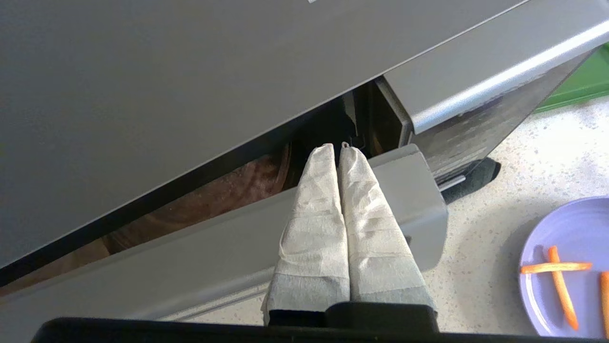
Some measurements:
> What's the range from the camera to the spot at pixel (179, 131) in m? Leave out the unit.
0.156
> How much distance separates the camera from the spot at pixel (401, 73) in m? Leave out the unit.
0.131
> the spot at pixel (327, 240) vs the spot at pixel (510, 249), which is further away
spot at pixel (510, 249)
> Give me the range from the camera to the spot at pixel (512, 263). Report lengths in m. Leave out the unit.
0.344
